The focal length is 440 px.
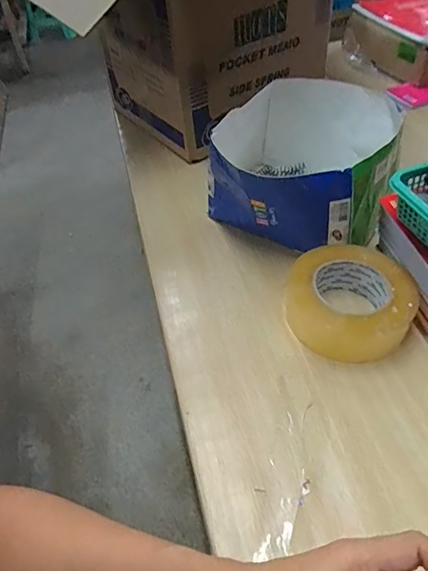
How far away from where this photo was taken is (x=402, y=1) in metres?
1.052

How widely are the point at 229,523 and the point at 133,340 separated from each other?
54.72 inches

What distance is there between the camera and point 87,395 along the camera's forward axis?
1554 mm

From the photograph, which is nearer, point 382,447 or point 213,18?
point 382,447

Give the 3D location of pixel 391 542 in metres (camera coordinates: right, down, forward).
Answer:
(0.102, 0.149, 0.254)

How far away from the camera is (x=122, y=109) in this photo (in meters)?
0.885

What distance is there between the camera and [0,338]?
5.824 ft

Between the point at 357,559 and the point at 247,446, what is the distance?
167mm

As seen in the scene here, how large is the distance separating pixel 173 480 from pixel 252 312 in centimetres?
95.2

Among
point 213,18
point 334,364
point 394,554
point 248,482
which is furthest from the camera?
point 213,18

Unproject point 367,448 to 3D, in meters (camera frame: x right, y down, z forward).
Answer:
(0.141, 0.150, 0.405)

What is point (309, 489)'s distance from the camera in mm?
379

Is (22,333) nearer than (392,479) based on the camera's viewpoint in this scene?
No

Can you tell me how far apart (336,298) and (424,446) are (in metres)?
0.180

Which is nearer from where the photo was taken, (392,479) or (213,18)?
(392,479)

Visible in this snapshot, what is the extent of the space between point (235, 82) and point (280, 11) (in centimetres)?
12.8

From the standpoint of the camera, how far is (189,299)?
545 millimetres

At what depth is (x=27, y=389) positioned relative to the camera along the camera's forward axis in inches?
61.99

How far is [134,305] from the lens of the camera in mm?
1937

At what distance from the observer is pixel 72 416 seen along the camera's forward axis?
149.9 centimetres

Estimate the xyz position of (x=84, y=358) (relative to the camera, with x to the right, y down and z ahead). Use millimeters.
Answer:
(-491, 276, 1661)

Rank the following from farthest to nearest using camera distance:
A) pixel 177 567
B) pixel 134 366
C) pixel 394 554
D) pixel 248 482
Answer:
pixel 134 366 → pixel 248 482 → pixel 177 567 → pixel 394 554

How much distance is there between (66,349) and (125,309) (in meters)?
0.353
